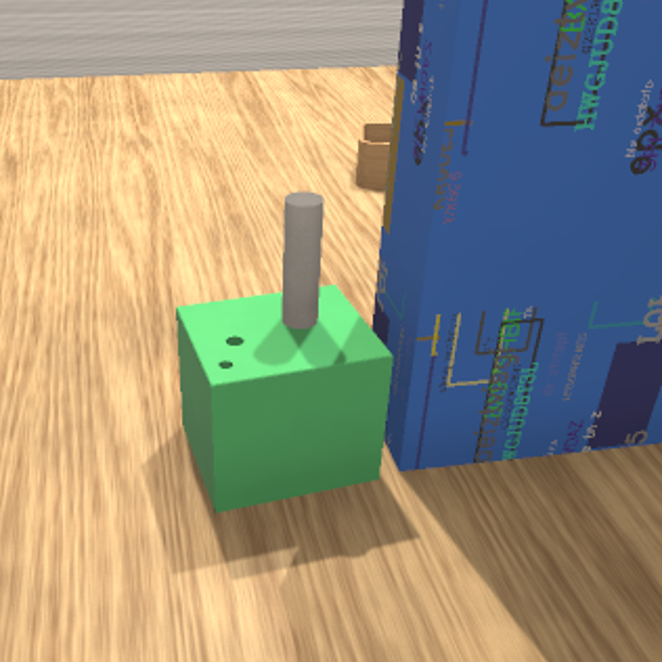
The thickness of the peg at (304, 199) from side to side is 0.6 inches.
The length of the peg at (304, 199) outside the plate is 2.2 inches.
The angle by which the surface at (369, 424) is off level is 90°.
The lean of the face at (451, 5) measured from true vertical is 1°.
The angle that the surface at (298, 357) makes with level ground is 0°.
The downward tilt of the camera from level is 31°.
